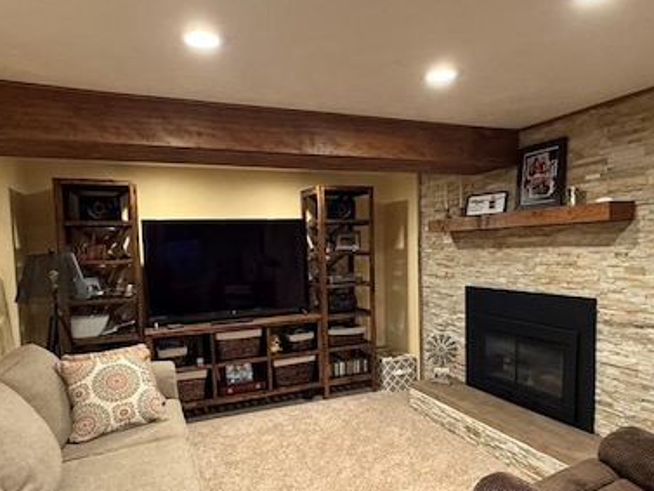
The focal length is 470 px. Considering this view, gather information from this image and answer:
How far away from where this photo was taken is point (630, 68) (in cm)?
228

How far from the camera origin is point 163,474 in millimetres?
1842

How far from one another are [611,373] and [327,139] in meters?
2.18

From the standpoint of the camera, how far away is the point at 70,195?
3.59 metres

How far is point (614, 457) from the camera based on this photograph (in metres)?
1.81

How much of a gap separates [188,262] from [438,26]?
2.74m

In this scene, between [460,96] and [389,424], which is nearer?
[460,96]

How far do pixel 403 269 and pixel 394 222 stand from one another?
0.48m

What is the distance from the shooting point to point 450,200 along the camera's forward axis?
158 inches

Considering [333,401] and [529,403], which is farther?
[333,401]

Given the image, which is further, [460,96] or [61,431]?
[460,96]

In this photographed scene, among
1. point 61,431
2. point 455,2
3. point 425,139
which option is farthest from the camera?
point 425,139

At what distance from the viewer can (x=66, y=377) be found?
93.1 inches

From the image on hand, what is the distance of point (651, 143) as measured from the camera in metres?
2.57

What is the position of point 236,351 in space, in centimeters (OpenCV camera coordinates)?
(-76, 90, 388)

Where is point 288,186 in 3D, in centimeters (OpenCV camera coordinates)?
(-37, -54, 454)

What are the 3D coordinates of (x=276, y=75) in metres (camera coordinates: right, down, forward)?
(-0.23, -0.77, 2.22)

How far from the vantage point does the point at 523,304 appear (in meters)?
3.28

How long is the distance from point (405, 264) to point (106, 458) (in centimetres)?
325

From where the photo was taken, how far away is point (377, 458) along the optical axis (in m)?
2.90

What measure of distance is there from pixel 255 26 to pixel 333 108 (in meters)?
1.08

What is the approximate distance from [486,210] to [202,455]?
2704mm

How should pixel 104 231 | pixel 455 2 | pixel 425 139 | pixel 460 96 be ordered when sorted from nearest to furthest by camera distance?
pixel 455 2 < pixel 460 96 < pixel 425 139 < pixel 104 231
